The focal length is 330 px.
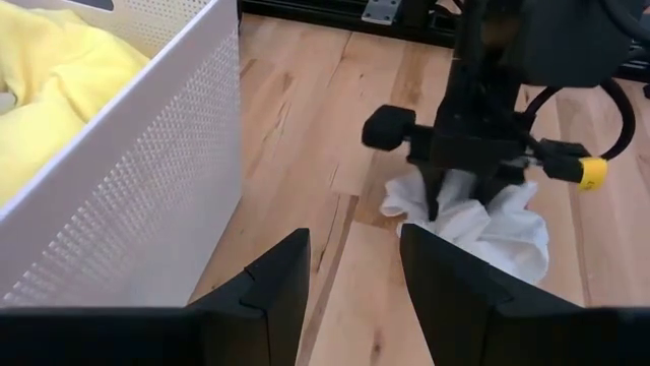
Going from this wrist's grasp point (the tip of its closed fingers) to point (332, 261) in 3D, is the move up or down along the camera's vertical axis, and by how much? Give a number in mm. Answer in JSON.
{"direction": "down", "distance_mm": 54}

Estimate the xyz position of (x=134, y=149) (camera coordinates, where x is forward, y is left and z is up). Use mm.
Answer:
(154, 91, 17)

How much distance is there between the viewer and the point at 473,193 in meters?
0.292

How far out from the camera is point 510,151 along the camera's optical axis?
0.233m

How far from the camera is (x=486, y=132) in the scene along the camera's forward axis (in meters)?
0.235

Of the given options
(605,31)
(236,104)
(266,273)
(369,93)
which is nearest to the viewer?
(266,273)

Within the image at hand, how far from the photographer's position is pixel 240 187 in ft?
1.110

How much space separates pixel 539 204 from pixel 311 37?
41.7 cm

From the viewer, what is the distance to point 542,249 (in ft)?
0.896

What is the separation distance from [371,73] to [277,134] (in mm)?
180

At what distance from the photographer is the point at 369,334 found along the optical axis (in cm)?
28.2

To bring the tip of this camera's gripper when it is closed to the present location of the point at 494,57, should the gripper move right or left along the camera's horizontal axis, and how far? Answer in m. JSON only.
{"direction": "right", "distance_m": 0.097}

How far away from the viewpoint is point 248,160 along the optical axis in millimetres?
389

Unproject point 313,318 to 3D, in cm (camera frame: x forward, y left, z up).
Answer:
(28.9, 1.3, -11.6)

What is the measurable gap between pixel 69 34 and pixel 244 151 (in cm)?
21.1

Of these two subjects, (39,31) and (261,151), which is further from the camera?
(261,151)

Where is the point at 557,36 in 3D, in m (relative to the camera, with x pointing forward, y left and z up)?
(0.177, -0.125, 0.082)

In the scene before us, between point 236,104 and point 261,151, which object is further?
point 261,151

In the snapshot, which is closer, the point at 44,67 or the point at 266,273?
the point at 266,273

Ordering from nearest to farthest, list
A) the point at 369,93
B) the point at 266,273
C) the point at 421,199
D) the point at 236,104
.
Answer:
the point at 266,273, the point at 236,104, the point at 421,199, the point at 369,93

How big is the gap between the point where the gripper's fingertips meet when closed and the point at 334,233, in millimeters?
229

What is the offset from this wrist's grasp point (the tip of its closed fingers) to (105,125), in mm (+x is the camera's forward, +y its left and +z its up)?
(21, 99, 43)

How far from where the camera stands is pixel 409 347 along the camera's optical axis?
10.88 inches

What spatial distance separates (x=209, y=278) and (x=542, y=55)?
0.307 metres

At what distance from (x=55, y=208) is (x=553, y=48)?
248 mm

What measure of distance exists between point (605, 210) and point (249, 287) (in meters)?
0.432

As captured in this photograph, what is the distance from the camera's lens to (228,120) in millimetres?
247
